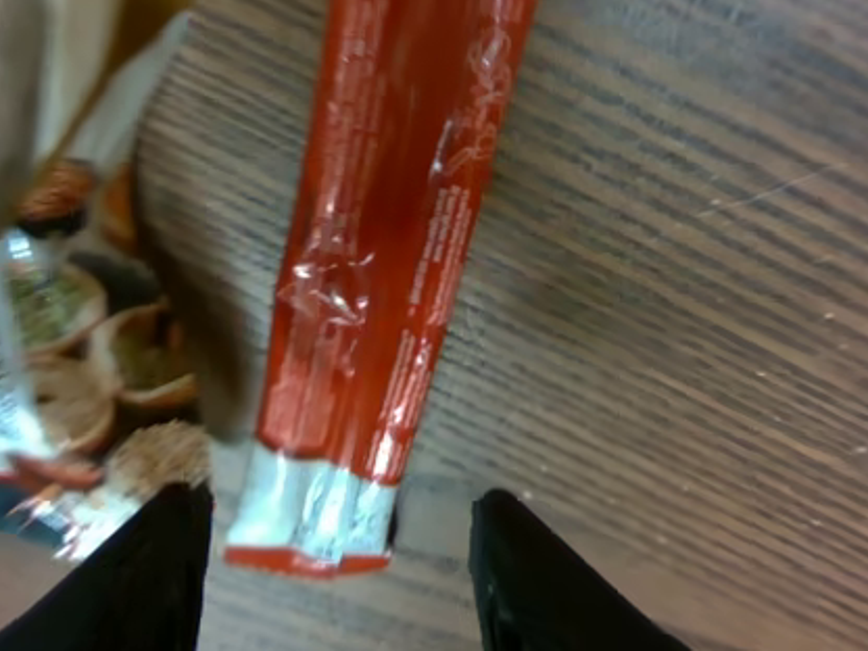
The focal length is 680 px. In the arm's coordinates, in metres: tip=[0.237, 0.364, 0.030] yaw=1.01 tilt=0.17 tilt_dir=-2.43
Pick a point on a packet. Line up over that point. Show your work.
Packet: pixel (393, 213)
Where the gripper would land: (367, 423)
Gap right in the picture: about 0.004 m
Gap up in the picture: about 0.038 m
Picture right, in the arm's axes = (cos(yaw), sin(yaw)) = (cos(1.01), sin(1.01)) = (0.532, 0.847)
Picture up, in the arm's axes = (-sin(yaw), cos(yaw)) = (-0.847, 0.532)
Move = gap right * picture right + gap up * picture up = 0.004 * (0.532, 0.847) + 0.038 * (-0.847, 0.532) = (-0.030, 0.024) m
New position = tip + move = (0.237, 0.364) + (-0.030, 0.024) = (0.207, 0.388) m
Distance to move = sqrt((-0.030)^2 + 0.024^2) = 0.038 m
Already lined up (within 0.02 m)? 0.038 >= 0.02, so no
